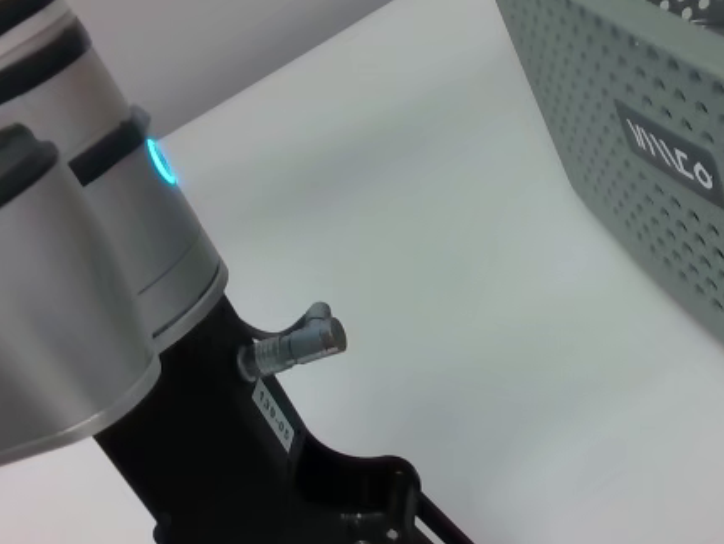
range to pixel <533, 148>	20 inches
camera-to-pixel <523, 363> distance	16 inches
pixel <639, 217> camera distance	15 inches
nearest to cam (pixel <697, 96>|pixel <657, 425>)	pixel <697, 96>
depth reading for pixel <723, 336>	14 inches
pixel <587, 449> z-depth	14 inches
point-to-point distance pixel <657, 425>–pixel <639, 217>	3 inches
estimated 3D distance, pixel <723, 336> to pixel <697, 96>	5 inches
